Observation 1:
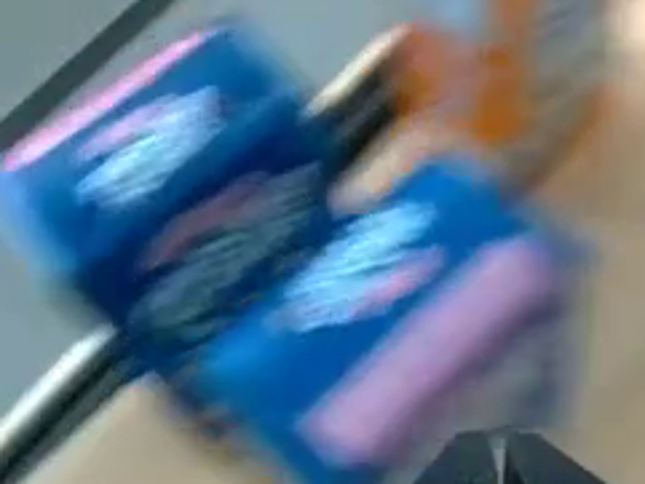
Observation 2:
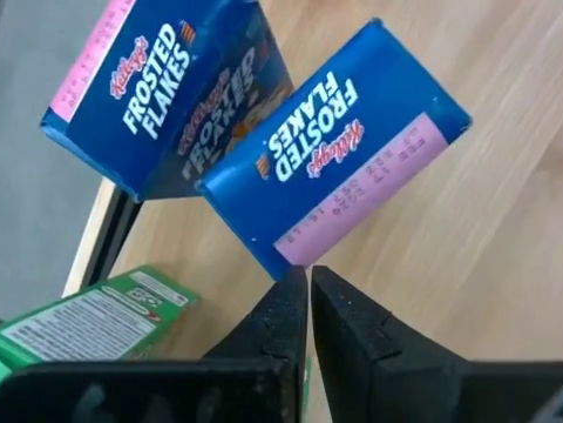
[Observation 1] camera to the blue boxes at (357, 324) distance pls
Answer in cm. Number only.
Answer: 16.2
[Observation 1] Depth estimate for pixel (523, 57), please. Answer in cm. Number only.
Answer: 26.4
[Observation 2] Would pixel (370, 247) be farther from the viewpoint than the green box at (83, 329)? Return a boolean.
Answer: true
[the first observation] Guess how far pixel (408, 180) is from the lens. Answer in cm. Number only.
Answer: 18.1
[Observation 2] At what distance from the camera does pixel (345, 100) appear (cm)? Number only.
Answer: 10.4
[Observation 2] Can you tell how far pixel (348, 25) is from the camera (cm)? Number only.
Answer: 22.2
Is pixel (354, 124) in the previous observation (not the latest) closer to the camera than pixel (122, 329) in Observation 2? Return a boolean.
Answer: false
